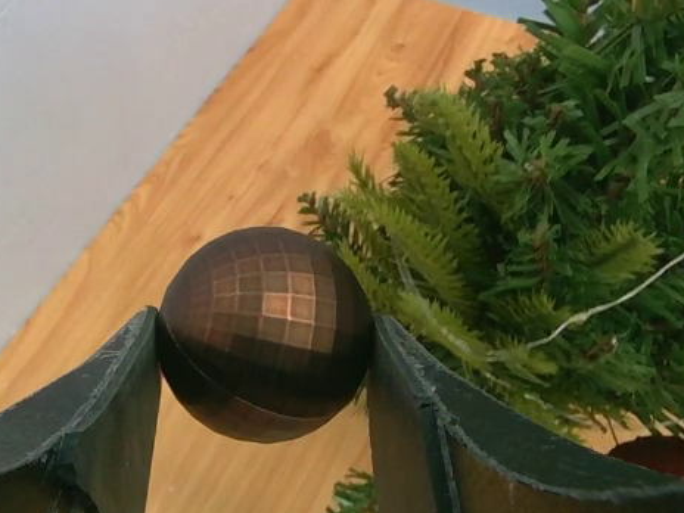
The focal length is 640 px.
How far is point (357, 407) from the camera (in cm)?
50.5
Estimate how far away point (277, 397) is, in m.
0.12
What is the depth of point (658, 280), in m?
0.17
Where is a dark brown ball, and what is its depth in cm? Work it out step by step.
Position in the image: (267, 317)
Opposite edges: (265, 227), (265, 441)
Apparent size = 441 − 227 = 214 px
Real size ≈ 4.5 cm
Depth = focal length × real size ÷ apparent size = 640 × 4.5 ÷ 214 = 13.5 cm
